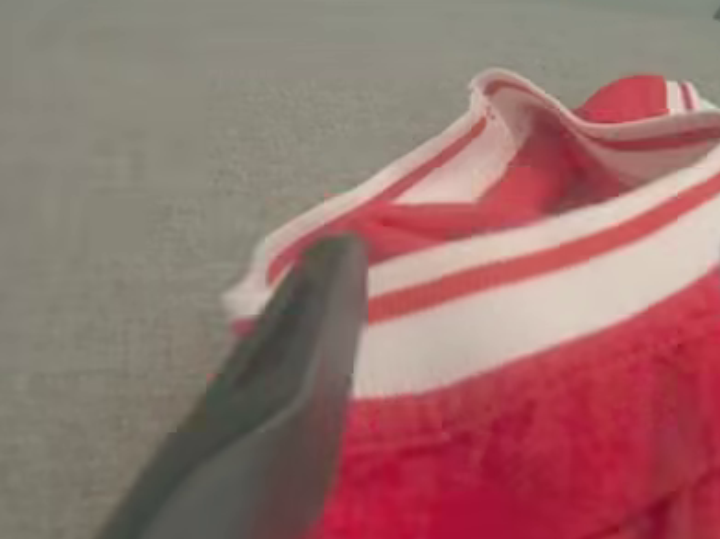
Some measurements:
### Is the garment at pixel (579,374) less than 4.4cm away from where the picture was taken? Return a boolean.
False

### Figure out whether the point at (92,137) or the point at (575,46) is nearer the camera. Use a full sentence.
Of the point at (575,46) and the point at (92,137), the one in front from the camera's view is the point at (92,137).

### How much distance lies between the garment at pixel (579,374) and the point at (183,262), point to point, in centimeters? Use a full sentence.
The distance of the garment at pixel (579,374) from the point at (183,262) is about 12.1cm.

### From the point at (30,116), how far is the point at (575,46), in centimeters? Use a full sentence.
The distance of the point at (30,116) from the point at (575,46) is about 18.0cm.

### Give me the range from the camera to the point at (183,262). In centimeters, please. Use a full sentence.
From the viewpoint of this photo, the point at (183,262) is 21.0cm away.

